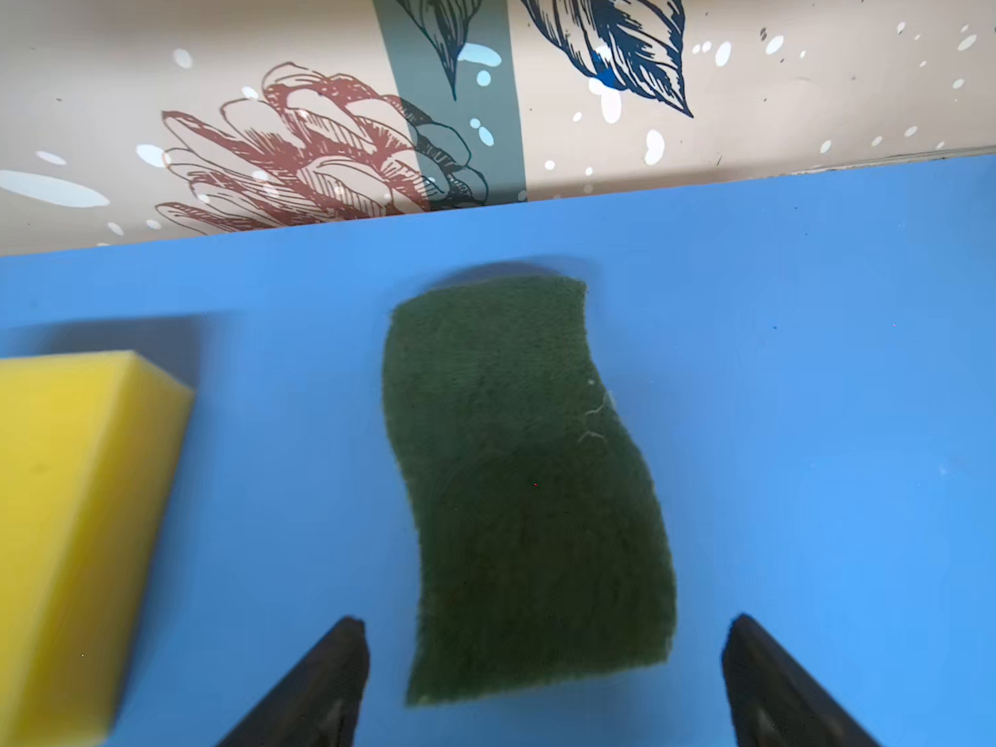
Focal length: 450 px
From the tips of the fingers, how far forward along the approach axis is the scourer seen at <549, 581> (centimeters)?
2.3 cm
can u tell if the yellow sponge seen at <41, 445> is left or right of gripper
Left
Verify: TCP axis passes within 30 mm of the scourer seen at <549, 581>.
Yes
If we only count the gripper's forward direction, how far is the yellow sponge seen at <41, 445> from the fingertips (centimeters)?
4.7 cm
